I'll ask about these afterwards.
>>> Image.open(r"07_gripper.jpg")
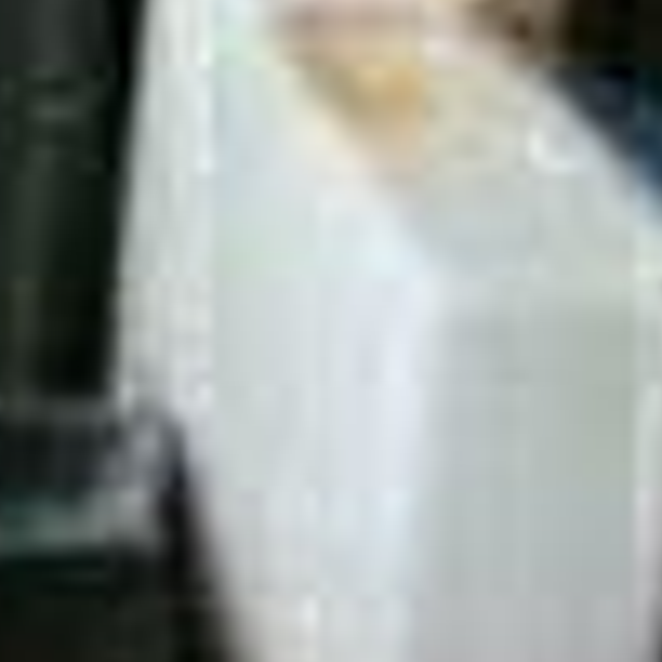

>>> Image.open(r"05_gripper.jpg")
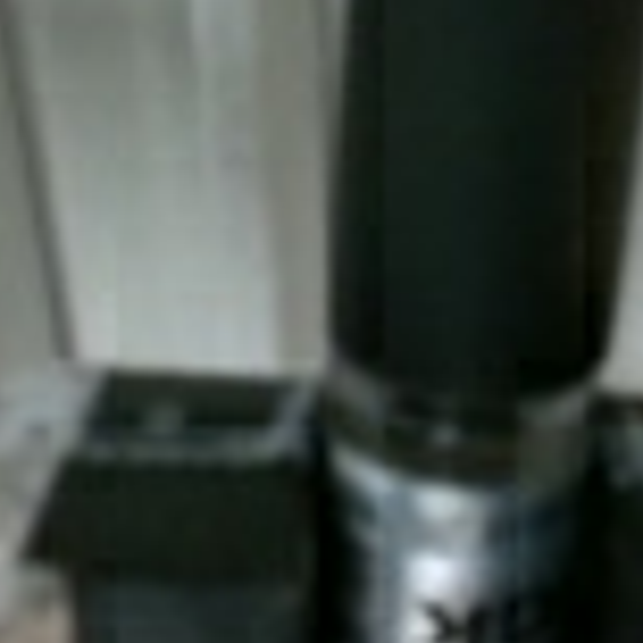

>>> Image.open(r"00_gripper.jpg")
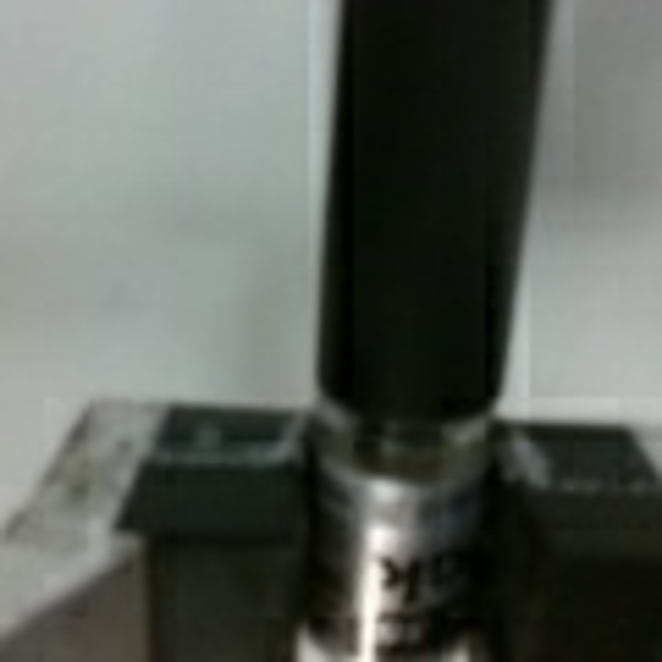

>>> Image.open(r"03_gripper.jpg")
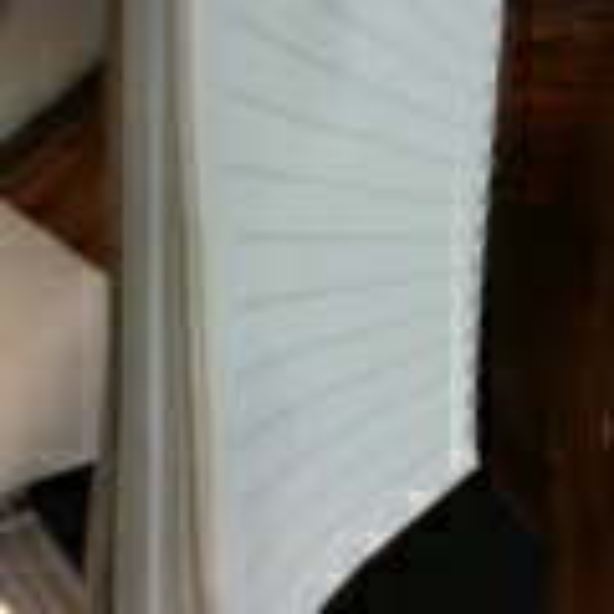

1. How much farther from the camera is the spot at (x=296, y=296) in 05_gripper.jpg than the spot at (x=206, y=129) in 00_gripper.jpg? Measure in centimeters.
3.3 cm
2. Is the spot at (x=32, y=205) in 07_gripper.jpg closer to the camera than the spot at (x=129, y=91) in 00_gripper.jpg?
Yes
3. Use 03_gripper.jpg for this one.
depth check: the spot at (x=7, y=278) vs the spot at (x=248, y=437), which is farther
The spot at (x=7, y=278)
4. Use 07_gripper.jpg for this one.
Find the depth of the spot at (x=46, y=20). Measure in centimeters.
About 6.4 cm
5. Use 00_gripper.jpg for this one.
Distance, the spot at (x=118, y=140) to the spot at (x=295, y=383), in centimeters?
About 3.4 cm
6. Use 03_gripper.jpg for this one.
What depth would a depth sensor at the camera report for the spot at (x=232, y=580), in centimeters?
About 9.1 cm
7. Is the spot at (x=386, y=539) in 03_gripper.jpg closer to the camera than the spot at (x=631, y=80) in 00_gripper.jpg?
No
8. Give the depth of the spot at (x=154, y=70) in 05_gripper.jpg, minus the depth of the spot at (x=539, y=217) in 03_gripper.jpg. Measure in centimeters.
-25.9 cm
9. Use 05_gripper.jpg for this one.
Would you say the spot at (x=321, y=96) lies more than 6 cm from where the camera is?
Yes
